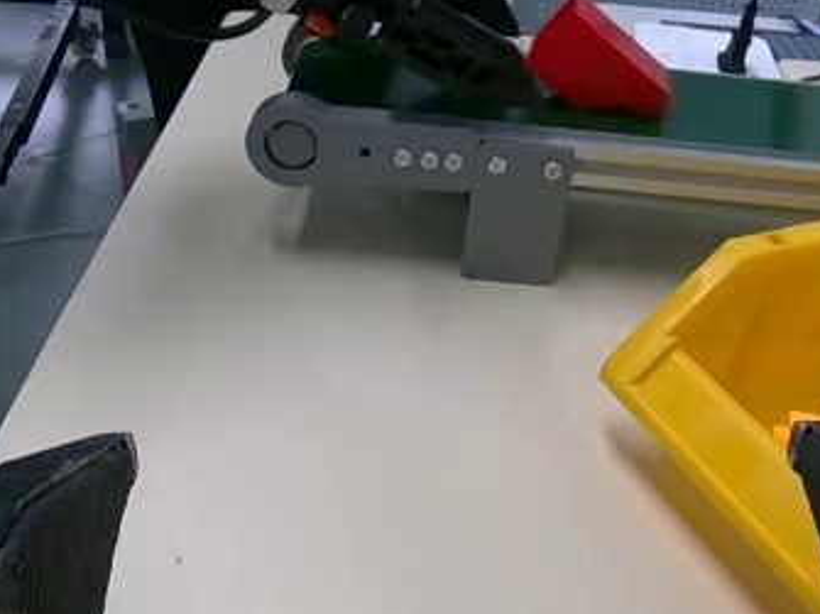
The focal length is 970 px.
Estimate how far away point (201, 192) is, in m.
0.479
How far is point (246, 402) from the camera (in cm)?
35.7
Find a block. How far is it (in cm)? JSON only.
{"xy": [586, 55], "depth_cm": 39.9}
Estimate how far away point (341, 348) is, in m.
0.385
